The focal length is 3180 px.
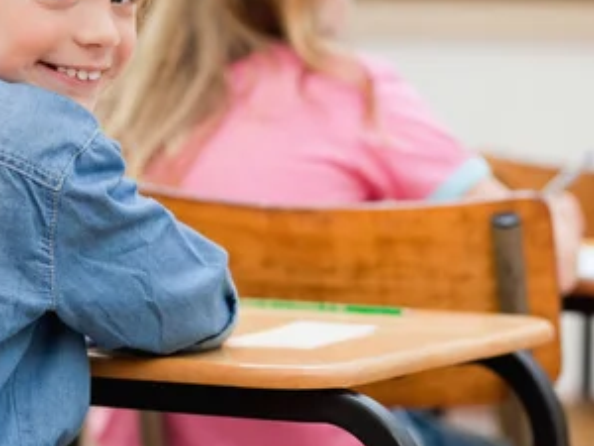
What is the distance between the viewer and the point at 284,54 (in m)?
3.66

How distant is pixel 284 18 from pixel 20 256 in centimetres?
146

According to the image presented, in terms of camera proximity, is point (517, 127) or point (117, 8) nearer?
point (117, 8)

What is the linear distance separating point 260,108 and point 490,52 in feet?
14.5

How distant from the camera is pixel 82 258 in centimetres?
230

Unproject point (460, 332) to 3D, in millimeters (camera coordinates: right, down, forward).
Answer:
(135, 90, 2618)

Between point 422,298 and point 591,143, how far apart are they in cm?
475

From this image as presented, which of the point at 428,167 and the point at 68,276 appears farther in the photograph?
the point at 428,167

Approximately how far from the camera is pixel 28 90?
2280 millimetres

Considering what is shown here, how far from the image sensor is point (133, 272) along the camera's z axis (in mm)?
2338

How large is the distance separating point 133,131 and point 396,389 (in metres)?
0.51

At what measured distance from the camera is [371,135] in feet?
11.7

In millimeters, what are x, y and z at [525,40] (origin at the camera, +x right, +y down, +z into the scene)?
(567, -451, 7866)

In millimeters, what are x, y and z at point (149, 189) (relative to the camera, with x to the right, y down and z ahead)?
(-146, -33, 3136)

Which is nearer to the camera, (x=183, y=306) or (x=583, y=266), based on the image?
(x=183, y=306)

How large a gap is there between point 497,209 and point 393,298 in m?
0.14

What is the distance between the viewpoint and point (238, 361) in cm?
240

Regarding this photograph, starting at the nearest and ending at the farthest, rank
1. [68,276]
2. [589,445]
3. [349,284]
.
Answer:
[68,276] < [349,284] < [589,445]

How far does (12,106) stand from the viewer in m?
2.25

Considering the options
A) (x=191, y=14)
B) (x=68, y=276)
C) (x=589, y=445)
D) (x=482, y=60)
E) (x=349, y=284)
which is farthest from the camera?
(x=482, y=60)

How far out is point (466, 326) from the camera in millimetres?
2679

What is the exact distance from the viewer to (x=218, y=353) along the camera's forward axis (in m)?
2.46

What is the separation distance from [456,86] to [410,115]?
14.7 ft
